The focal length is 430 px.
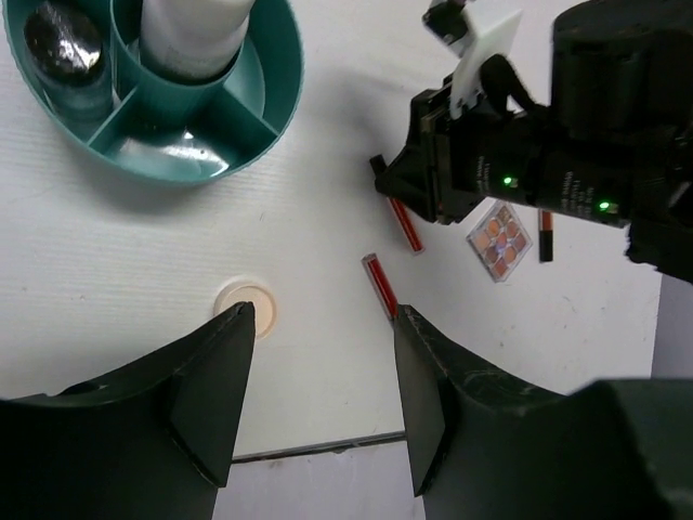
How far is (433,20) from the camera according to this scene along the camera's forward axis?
0.256 meters

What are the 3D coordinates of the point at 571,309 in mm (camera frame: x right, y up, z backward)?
(306, -59, -555)

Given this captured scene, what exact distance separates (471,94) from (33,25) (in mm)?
237

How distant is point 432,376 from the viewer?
0.085 metres

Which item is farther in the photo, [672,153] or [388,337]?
[388,337]

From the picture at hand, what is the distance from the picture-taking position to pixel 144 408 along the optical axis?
6.7cm

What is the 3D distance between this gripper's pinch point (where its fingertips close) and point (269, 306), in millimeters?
207

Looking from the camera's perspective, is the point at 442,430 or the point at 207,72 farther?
the point at 207,72

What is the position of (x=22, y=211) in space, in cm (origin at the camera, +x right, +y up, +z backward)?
(-20.8, 3.4, -27.6)

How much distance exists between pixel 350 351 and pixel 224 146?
213mm

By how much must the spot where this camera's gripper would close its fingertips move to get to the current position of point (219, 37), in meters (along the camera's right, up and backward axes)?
(-0.045, 0.113, -0.030)

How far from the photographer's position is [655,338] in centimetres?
69.3

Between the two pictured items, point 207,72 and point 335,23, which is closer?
point 207,72

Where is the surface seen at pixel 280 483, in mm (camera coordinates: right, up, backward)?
(-51, -194, -374)

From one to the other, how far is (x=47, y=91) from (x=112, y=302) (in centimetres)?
15.1

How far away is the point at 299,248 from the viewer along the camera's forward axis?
369mm

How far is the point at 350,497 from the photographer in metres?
0.410

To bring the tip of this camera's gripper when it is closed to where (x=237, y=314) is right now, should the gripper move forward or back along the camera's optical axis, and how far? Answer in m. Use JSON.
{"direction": "back", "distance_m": 0.021}

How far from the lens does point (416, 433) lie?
0.102 m

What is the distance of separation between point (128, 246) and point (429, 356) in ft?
0.907

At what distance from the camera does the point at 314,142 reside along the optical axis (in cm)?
36.8

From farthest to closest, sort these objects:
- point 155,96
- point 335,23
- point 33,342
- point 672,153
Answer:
point 335,23 → point 33,342 → point 155,96 → point 672,153

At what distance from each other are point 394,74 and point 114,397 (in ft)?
1.310

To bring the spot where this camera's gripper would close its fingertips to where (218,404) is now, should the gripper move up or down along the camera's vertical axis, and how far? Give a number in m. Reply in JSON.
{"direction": "down", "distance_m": 0.018}

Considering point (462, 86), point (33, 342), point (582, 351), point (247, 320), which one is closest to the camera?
point (247, 320)

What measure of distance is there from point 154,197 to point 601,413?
1.066 ft

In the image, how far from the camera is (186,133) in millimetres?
309
